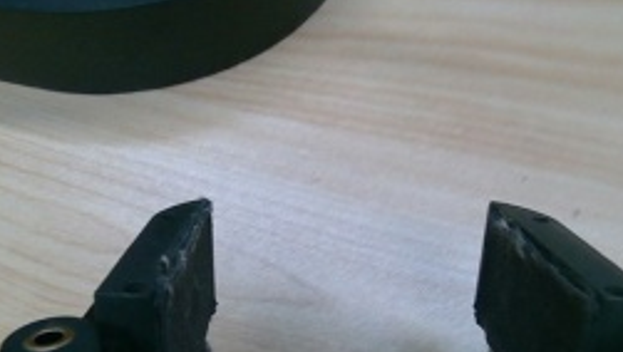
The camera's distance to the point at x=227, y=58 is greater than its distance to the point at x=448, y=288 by 32 mm.
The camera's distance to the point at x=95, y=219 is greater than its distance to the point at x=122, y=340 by 66 mm.
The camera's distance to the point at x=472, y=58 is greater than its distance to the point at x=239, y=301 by 42 mm.
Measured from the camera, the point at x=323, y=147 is 146 mm away.
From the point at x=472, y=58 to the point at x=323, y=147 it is 55 mm.
